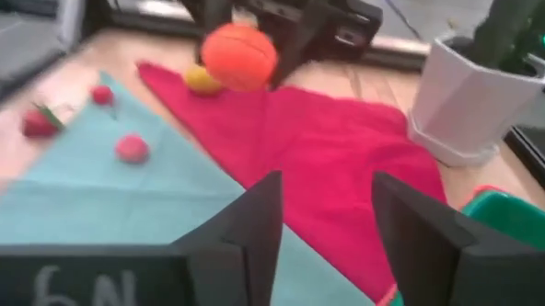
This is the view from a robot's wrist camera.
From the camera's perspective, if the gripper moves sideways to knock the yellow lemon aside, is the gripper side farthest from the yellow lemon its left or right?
Right.
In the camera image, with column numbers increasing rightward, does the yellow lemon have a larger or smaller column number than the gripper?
Smaller.
